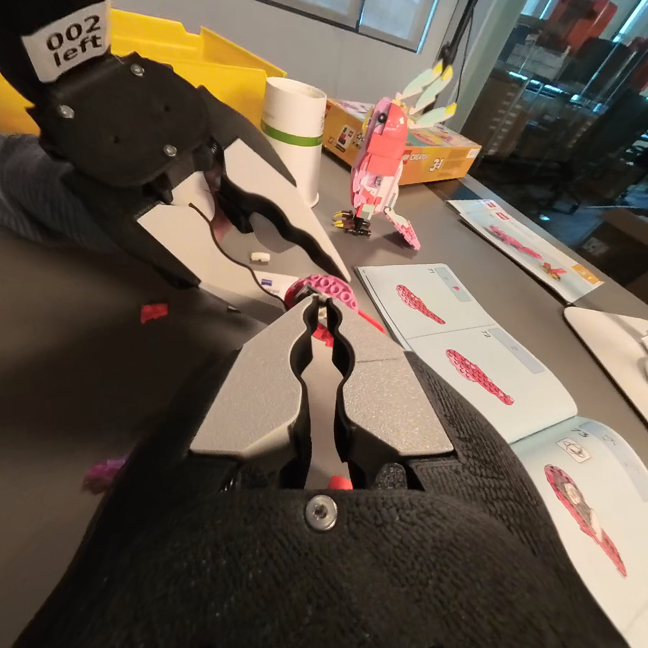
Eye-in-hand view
- Along the viewing direction, how far away is the spot at (18, 435)?
- Around 13.7 cm.
- what depth is the spot at (239, 118) at
- It's 15.4 cm away.
- i need the depth for the spot at (485, 371)
- Roughly 22.6 cm from the viewpoint.
- Quick check: how far is the spot at (485, 371) from the spot at (611, 219)?
- Estimated: 296.8 cm.
- For this image, determine the depth of the spot at (625, 260).
- Its depth is about 208.9 cm.
